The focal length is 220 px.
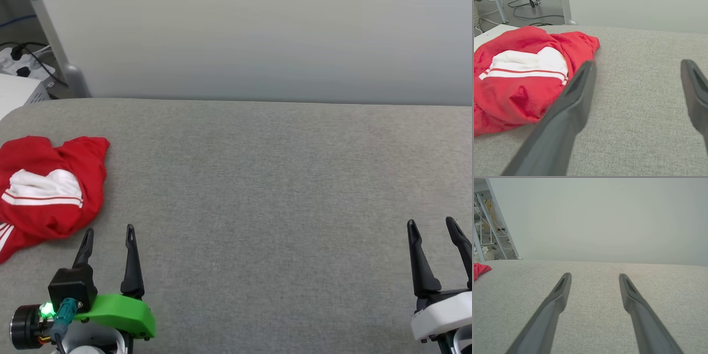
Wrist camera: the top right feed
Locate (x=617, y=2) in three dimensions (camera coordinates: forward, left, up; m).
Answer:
(0.648, -0.081, 0.273)

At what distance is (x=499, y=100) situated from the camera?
0.228m

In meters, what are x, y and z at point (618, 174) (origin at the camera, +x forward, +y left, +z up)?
(0.218, -0.027, -0.082)

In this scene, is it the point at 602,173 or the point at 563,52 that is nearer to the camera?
the point at 602,173

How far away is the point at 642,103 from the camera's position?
0.893 ft

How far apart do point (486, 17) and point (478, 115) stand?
140.2 cm

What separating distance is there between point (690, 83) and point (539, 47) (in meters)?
0.252

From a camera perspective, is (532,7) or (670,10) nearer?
(670,10)

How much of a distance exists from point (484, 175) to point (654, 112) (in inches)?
7.37

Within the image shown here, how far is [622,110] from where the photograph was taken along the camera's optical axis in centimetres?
26.8

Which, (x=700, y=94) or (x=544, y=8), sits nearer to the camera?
(x=700, y=94)

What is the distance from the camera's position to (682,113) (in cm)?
25.2

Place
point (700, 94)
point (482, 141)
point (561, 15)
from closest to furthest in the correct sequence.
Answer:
point (700, 94) → point (482, 141) → point (561, 15)

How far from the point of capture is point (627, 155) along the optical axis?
0.748ft

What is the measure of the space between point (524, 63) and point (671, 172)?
20.9 centimetres

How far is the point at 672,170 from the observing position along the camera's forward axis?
210 millimetres

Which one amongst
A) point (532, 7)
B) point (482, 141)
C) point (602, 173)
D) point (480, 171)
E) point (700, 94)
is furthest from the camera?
point (532, 7)

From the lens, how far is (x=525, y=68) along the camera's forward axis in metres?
0.267

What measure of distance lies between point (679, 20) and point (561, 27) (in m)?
0.368

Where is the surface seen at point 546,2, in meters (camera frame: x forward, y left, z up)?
(1.617, 0.337, 0.647)

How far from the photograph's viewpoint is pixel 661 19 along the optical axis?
63.1 cm

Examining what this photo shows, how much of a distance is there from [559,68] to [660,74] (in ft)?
0.483

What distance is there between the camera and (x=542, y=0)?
5.417 feet
